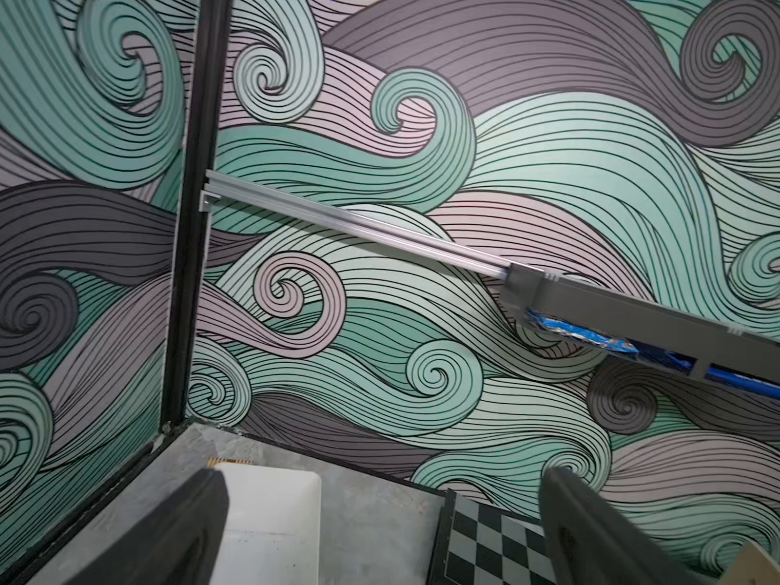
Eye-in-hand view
- how far should the hand go to the side and up or down to be in front of the shallow white bin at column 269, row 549
Report lengths in m.
- Left by 0.141 m and down by 0.357 m.
- How deep is the shallow white bin relative to the fingertips, in the gripper's pointing direction in m?
- 0.169 m.
